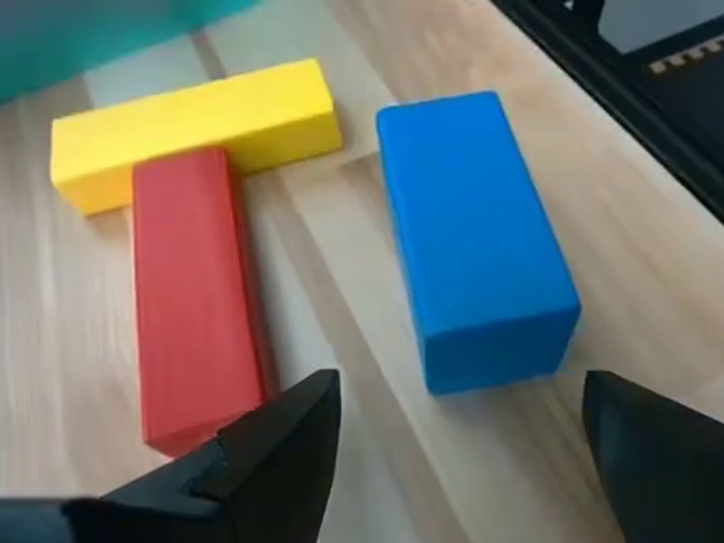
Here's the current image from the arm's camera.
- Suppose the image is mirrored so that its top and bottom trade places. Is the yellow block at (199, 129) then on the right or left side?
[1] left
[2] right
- 1
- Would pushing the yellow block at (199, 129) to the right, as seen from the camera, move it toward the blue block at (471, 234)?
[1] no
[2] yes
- 2
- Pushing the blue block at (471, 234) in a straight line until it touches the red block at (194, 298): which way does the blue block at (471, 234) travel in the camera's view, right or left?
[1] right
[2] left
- 2
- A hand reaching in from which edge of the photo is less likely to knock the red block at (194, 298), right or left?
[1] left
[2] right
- 2
